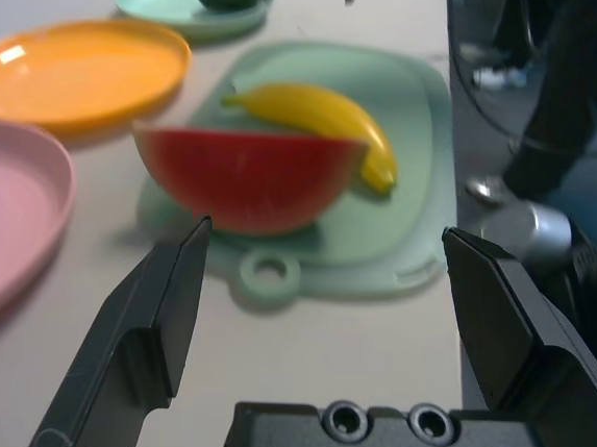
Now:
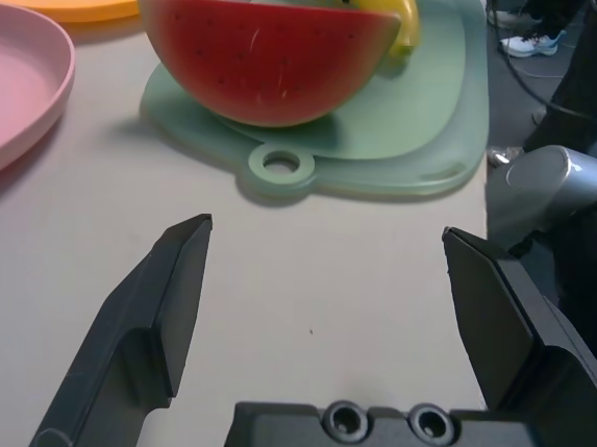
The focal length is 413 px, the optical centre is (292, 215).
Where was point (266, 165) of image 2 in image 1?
[256, 272]
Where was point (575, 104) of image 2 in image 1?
[547, 137]
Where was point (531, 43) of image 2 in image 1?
[502, 75]
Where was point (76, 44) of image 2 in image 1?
[73, 148]
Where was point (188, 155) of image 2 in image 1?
hidden
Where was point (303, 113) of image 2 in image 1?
[287, 221]
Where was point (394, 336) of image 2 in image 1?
hidden
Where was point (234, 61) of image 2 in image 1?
[223, 181]
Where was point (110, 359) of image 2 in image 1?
on the gripper
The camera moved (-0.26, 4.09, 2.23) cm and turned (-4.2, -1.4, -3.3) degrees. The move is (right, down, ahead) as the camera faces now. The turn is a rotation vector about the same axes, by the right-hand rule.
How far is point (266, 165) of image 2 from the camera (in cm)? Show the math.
Same point in image 1: (256, 272)
Lens distortion: small
Corrected for the turn = (256, 272) rotated by (4.2, 1.4, 3.3) degrees = (264, 239)
Disparity in y = 239 - 165 = 74 px
Pixels from centre = 239 - 215 = 24 px
Depth = (focal length · move down - pixels from centre · move ahead) / disparity = (413 · 4.09 - 24 · 2.23) / 74 = (1689.17 - 53.52) / 74 = 1635.65 / 74 = 22.1 cm
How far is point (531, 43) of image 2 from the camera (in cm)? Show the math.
Same point in image 1: (502, 75)
Lens distortion: small
Corrected for the turn = (502, 75) rotated by (4.2, 1.4, 3.3) degrees = (530, 51)
Disparity in y = 51 - 43 = 8 px, too small to triangulate
Estimated depth ≈ 203.4 cm
